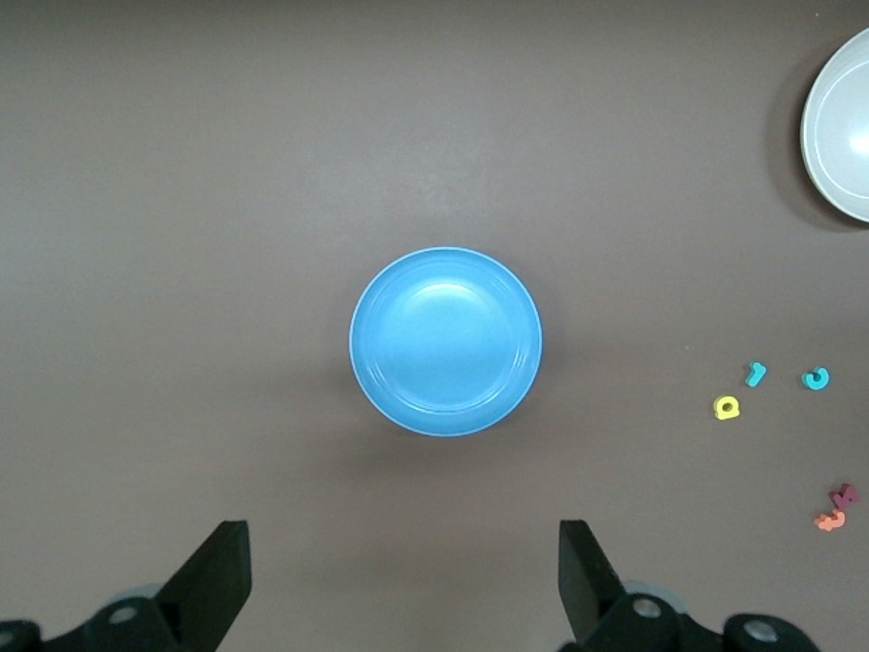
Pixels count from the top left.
Operator: What's the camera depth reading for the blue plate at pixel (444, 326)?
Robot: Roughly 56cm
Operator: Check whether the width of the blue plate at pixel (444, 326) is under 9cm.
Robot: No
